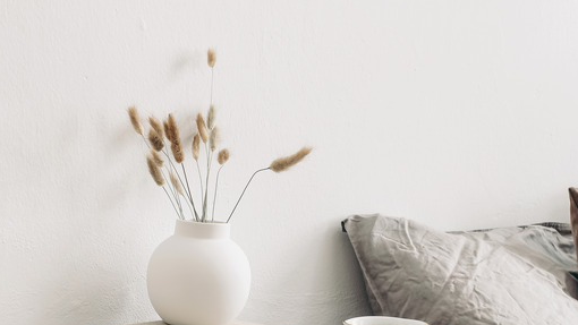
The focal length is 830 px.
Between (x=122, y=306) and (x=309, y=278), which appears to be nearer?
(x=122, y=306)

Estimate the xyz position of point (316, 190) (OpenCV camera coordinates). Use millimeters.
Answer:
(47, 49, 1419)

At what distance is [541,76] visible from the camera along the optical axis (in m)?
1.81

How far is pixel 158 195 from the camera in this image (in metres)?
1.23

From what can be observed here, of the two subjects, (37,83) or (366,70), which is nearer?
(37,83)

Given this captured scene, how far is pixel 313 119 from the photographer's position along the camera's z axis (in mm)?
1410

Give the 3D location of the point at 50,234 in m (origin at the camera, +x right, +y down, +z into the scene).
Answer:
(-0.32, 0.10, 1.11)

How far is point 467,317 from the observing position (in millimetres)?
1273

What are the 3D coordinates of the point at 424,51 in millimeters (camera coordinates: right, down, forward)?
(257, -211, 1583)

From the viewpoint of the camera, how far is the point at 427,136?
1.59m

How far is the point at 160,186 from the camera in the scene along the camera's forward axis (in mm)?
1201

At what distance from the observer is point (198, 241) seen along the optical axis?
1093 mm

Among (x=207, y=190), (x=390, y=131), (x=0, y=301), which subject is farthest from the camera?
(x=390, y=131)

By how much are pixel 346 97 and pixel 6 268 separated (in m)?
0.66

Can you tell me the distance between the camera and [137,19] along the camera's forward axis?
1.20 meters

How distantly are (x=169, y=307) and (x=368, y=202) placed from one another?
0.52 meters

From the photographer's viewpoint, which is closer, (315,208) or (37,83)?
(37,83)

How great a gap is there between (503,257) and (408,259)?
0.63 feet

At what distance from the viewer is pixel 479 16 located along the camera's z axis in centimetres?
168

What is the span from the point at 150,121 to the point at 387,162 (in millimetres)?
535

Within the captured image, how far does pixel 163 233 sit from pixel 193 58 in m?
0.27

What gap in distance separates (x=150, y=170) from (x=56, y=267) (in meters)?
0.18

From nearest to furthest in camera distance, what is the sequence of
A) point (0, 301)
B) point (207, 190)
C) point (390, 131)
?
point (0, 301) → point (207, 190) → point (390, 131)
